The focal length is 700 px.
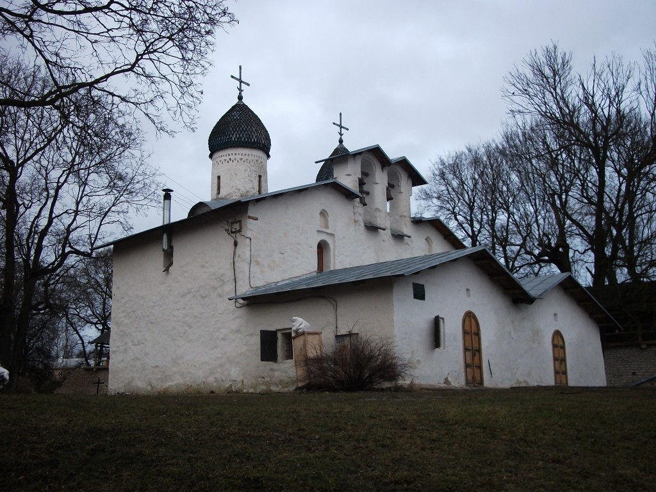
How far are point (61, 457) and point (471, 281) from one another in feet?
46.2

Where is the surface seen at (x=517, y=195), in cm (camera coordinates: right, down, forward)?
(860, -228, 3152)

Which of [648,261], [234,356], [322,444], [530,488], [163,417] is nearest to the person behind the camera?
[530,488]

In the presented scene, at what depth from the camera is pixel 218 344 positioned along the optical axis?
1898cm

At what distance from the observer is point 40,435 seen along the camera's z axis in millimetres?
6934

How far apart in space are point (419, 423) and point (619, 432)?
84.7 inches

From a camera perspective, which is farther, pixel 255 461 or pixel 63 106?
pixel 63 106

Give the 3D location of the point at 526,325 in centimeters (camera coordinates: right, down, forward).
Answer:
(597, 237, 2089)

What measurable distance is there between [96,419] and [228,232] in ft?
37.4

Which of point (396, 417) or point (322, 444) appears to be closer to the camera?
point (322, 444)

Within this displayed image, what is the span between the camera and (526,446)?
272 inches

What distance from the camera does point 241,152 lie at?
25.2 metres

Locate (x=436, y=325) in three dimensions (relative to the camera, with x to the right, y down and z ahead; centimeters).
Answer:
(263, 193, 1688)

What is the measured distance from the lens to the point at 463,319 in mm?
18234

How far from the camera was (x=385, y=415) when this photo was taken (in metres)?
8.45

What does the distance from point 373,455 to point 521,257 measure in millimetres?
26204

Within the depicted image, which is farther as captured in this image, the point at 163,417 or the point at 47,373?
the point at 47,373

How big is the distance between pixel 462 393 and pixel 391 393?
1.63 m

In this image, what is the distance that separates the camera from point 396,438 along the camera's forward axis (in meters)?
7.08

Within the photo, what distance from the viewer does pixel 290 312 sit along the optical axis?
17.8 metres

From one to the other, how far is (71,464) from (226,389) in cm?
1248

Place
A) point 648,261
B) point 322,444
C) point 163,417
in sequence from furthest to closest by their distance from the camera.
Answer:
point 648,261
point 163,417
point 322,444

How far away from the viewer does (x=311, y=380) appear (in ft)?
48.8
